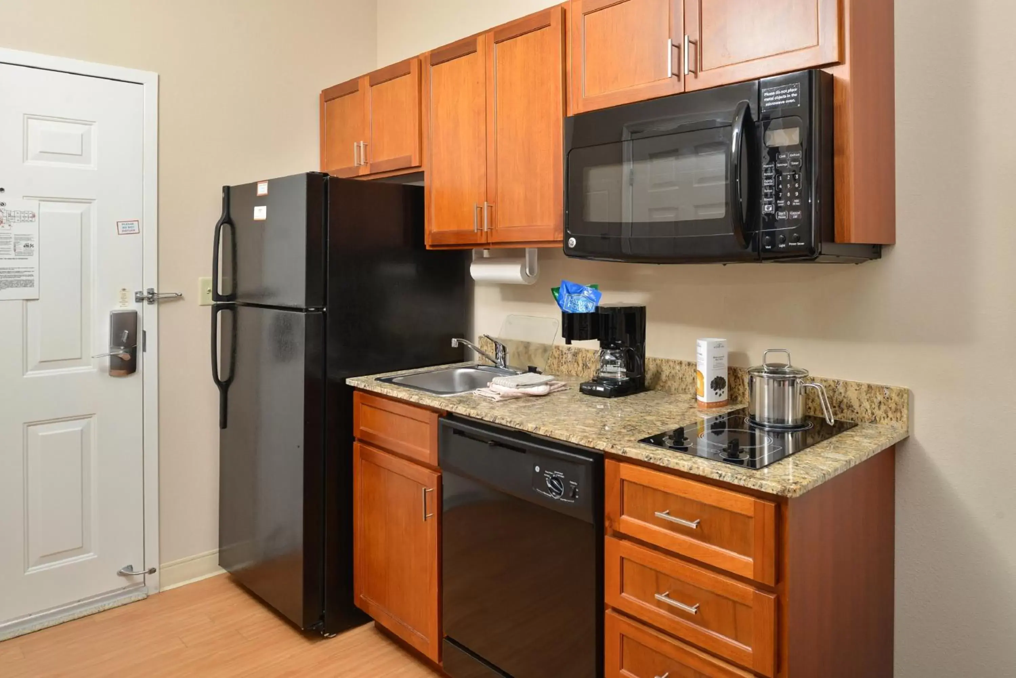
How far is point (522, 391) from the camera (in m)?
2.16
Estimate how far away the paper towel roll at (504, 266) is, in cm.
254.9
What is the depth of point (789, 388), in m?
1.74
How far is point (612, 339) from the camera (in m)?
2.18
